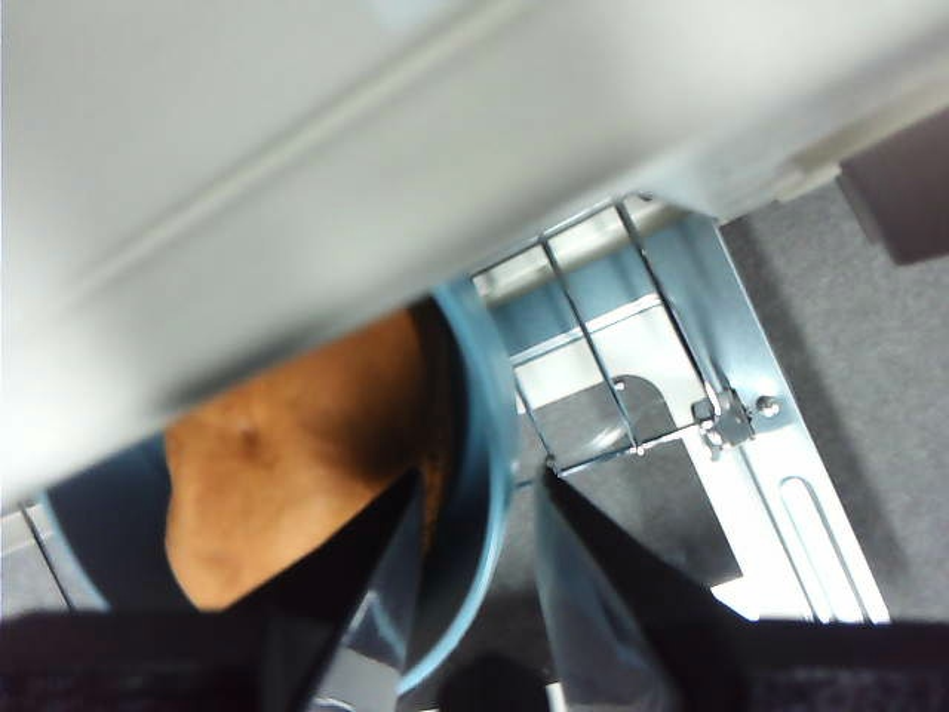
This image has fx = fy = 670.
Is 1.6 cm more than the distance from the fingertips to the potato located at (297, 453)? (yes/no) no
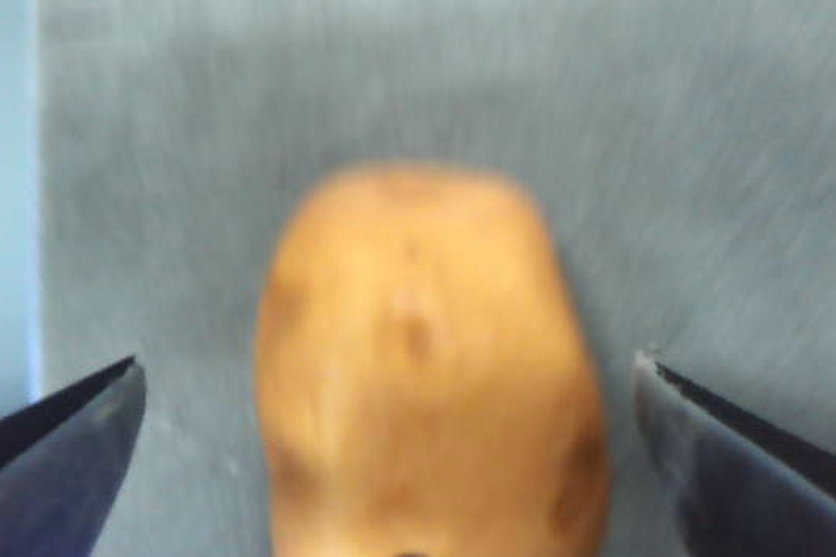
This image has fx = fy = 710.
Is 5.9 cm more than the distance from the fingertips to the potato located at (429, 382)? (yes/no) yes
